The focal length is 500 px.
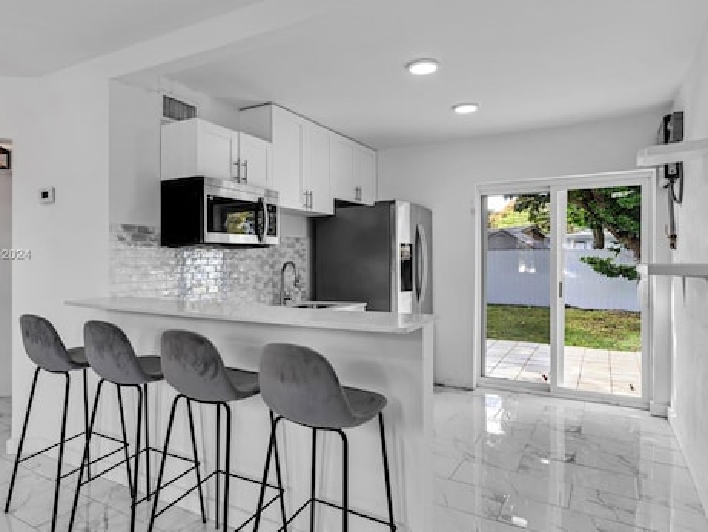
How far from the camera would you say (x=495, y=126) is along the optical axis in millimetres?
4451

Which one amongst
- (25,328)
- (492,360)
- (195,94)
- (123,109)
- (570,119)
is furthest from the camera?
(492,360)

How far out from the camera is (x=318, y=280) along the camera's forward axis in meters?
4.80

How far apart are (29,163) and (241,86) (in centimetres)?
143

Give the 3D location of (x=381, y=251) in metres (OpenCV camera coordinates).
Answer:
(0.24, -0.13, 4.51)

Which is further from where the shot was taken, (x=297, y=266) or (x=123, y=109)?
(x=297, y=266)

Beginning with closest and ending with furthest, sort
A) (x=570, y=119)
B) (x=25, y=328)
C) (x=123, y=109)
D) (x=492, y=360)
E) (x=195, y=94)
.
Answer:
1. (x=25, y=328)
2. (x=123, y=109)
3. (x=195, y=94)
4. (x=570, y=119)
5. (x=492, y=360)

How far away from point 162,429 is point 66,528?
0.57m

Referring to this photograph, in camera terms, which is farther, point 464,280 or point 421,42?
point 464,280

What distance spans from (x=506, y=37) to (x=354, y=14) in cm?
99

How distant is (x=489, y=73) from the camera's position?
3.18 meters

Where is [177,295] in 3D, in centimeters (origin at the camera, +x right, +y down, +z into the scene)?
(-119, 20, 332)

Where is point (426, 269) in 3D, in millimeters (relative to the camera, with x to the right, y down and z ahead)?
(692, 34, 4929)

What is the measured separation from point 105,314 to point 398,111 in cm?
257

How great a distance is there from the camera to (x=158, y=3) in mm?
2261

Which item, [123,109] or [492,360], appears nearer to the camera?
[123,109]

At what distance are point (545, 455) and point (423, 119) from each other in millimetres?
2648

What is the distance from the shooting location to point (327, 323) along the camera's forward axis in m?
1.86

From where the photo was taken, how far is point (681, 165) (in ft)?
10.7

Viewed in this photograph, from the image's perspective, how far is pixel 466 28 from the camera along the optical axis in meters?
2.57

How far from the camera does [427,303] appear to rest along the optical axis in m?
5.01

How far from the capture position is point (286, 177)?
391 centimetres

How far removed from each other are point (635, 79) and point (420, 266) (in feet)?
7.48
